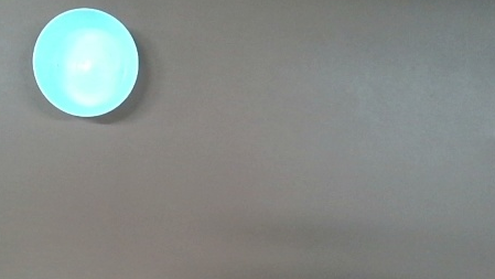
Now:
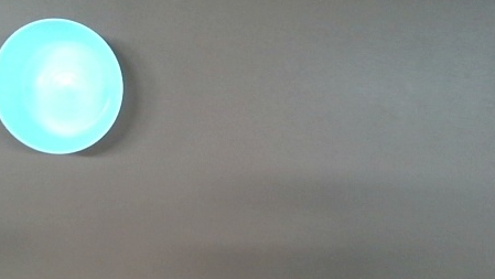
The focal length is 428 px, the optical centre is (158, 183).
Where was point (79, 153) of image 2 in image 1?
[97, 119]
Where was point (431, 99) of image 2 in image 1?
[385, 87]
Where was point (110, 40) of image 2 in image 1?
[129, 28]
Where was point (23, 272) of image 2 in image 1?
[46, 220]
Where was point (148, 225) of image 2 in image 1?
[152, 183]
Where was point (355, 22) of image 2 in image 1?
[324, 23]
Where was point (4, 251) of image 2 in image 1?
[31, 202]
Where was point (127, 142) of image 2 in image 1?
[138, 113]
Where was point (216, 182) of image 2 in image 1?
[210, 149]
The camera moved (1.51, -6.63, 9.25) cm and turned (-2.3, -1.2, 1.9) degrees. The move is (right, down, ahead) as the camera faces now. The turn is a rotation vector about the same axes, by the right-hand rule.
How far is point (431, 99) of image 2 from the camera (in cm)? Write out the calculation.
Match in image 1: (385, 87)
Lens distortion: small
With the camera's turn undone = (385, 87) rotated by (2.3, 1.2, -1.9) degrees = (395, 60)
Shift in y = 60 - 99 = -39 px
Pixels from centre = 60 - 183 = -123 px
Depth = (focal length × move down - pixels from centre × move ahead) / shift = (428 × (-6.63) - (-123) × 9.25) / (-39) = (-2837.64 - (-1137.75)) / (-39) = -1699.89 / (-39) = 43.6 cm
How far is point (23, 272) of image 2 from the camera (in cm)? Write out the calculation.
Match in image 1: (46, 220)
Lens distortion: small
With the camera's turn undone = (46, 220) rotated by (2.3, 1.2, -1.9) degrees = (57, 206)
Shift in y = 206 - 272 = -66 px
Pixels from centre = 206 - 183 = 23 px
Depth = (focal length × move down - pixels from centre × move ahead) / shift = (428 × (-6.63) - 23 × 9.25) / (-66) = (-2837.64 - 212.75) / (-66) = -3050.39 / (-66) = 46.2 cm
